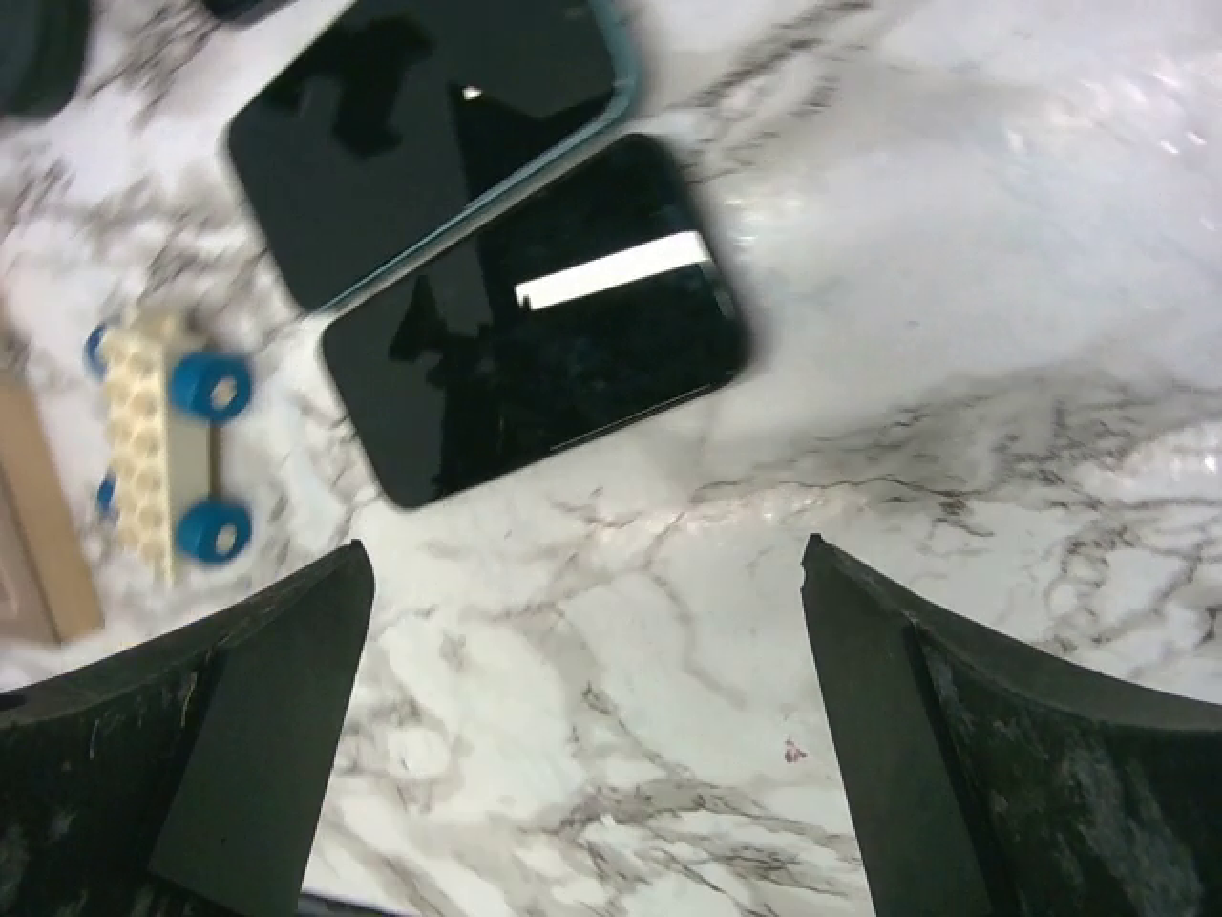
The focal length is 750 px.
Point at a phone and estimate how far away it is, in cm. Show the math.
Location: (583, 314)
Opposite edges: (484, 225), (577, 443)
Apparent size = sqrt((577 - 484)^2 + (443 - 225)^2) = 237 px
Real size: about 7.0 cm
Depth = focal length * real size / apparent size = 750 * 7.0 / 237 = 22.2 cm
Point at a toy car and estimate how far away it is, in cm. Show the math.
Location: (167, 390)
Opposite edges: (163, 312), (184, 554)
Apparent size = sqrt((184 - 163)^2 + (554 - 312)^2) = 243 px
Real size: about 9.5 cm
Depth = focal length * real size / apparent size = 750 * 9.5 / 243 = 29.3 cm
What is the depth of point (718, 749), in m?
0.249
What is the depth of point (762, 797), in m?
0.247
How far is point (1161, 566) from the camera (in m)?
0.180
